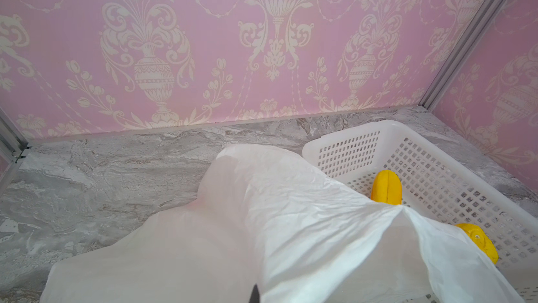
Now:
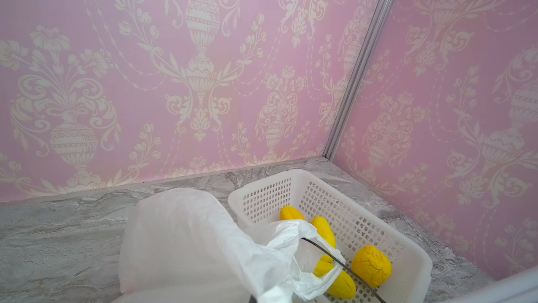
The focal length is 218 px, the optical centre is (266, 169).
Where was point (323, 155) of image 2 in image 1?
[421, 103]
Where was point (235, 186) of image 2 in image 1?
[307, 134]
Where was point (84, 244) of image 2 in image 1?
[166, 178]
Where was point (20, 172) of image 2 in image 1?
[115, 106]
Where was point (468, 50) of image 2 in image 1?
out of view
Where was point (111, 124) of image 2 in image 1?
[185, 59]
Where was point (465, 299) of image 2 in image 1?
moved
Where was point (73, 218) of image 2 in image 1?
[157, 152]
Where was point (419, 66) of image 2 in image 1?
out of view
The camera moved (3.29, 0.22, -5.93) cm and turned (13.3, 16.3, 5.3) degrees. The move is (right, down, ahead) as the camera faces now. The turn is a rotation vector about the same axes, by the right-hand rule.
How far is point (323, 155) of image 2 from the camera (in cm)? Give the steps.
In image 1: (421, 103)
Lens distortion: small
Without the rotation = (421, 103) rotated by (-13.3, -16.3, -5.3) degrees = (334, 152)
Shift in x = 334 - 323 = 11 px
Pixels from centre = 334 - 266 = 68 px
Depth = (focal length * move right - pixels from centre * move ahead) / shift = (218 * 3.29 - 68 * (-5.93)) / 11 = (717.22 - (-403.24)) / 11 = 1120.46 / 11 = 101.9 cm
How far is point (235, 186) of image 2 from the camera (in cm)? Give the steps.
In image 1: (307, 134)
Lens distortion: small
Without the rotation = (307, 134) rotated by (-13.3, -16.3, -5.3) degrees = (243, 185)
Shift in x = 243 - 235 = 8 px, too small to triangulate
Estimated depth ≈ 67.0 cm
